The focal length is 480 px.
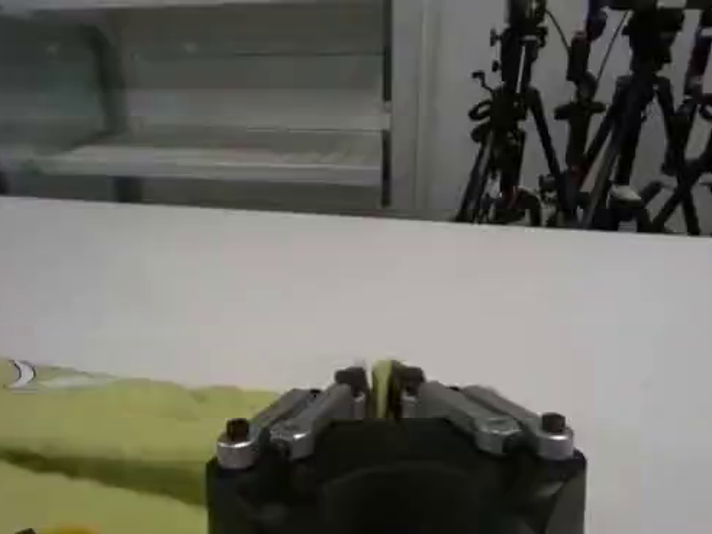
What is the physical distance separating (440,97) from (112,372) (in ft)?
4.244

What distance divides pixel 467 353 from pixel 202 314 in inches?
8.66

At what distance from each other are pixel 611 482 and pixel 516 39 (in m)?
0.890

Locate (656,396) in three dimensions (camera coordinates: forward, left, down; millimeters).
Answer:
(300, -193, 83)

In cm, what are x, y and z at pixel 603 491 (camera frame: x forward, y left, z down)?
(23.9, -12.7, 11.5)

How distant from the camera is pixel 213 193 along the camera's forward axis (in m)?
1.552

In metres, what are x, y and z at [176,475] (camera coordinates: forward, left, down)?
(0.253, 0.095, 0.110)

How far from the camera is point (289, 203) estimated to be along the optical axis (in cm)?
150.9

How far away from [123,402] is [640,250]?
19.57 inches

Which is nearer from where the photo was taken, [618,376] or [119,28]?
[618,376]

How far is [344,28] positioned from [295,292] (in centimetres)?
108.6

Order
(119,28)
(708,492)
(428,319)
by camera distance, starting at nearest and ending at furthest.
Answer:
(708,492)
(428,319)
(119,28)

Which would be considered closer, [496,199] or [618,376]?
[618,376]

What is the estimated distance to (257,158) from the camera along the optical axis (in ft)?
3.862

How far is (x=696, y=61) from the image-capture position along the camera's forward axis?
104.0cm

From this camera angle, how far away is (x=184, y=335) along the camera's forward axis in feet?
1.239

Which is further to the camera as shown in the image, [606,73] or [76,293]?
[606,73]

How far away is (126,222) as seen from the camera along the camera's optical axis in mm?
606

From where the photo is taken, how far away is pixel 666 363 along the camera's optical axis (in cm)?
33.0

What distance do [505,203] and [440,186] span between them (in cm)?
51.6

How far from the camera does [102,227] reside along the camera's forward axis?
599mm

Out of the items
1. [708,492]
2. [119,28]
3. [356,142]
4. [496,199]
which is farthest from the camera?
[119,28]

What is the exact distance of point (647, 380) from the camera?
0.313 metres
